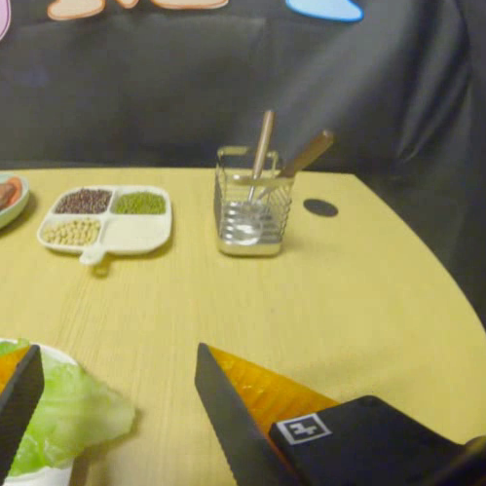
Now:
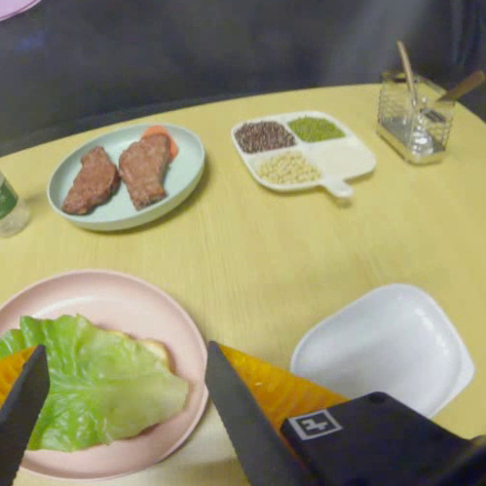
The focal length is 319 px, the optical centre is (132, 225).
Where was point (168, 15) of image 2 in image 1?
[86, 79]
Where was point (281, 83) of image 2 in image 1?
[178, 159]
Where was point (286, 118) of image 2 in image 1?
[124, 190]
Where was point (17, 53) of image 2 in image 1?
out of view
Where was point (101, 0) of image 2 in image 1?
[37, 57]
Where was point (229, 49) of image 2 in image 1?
[132, 119]
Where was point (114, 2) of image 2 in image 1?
[46, 61]
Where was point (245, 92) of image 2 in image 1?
[140, 163]
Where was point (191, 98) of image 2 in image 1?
[90, 161]
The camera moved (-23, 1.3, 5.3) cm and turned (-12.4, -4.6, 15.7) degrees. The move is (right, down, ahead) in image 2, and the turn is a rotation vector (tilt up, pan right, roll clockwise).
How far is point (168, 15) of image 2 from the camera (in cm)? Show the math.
Same point in image 1: (86, 79)
Lens distortion: too large to triangulate
Estimated depth ≈ 47.3 cm
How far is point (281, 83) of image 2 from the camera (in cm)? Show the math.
Same point in image 1: (178, 159)
Lens distortion: too large to triangulate
Estimated depth ≈ 55.4 cm
